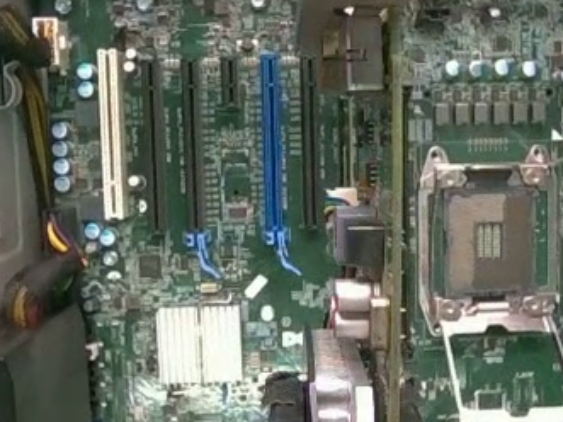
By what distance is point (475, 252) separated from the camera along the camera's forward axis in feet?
1.182

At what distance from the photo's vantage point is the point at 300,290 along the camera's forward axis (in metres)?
0.362

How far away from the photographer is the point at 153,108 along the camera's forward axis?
1.135 ft

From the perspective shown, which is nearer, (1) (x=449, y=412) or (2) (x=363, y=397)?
(2) (x=363, y=397)

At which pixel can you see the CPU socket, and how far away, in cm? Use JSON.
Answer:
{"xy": [490, 235], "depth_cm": 36.1}

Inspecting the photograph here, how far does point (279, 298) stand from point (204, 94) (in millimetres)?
115

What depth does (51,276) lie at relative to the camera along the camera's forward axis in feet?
0.970

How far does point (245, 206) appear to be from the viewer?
0.357 m

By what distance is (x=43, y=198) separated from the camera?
0.351 m

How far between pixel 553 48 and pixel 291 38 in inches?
5.54

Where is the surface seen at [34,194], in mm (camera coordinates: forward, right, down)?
(349, -127, -8)

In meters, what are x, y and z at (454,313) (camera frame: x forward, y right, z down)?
(0.357, 0.093, 0.055)

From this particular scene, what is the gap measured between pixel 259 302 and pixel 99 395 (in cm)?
10.1

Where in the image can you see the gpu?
(392, 210)

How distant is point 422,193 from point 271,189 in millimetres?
82

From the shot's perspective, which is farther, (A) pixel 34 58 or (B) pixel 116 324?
(B) pixel 116 324

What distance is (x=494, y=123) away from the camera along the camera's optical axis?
13.83 inches

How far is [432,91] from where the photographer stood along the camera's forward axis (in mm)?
354
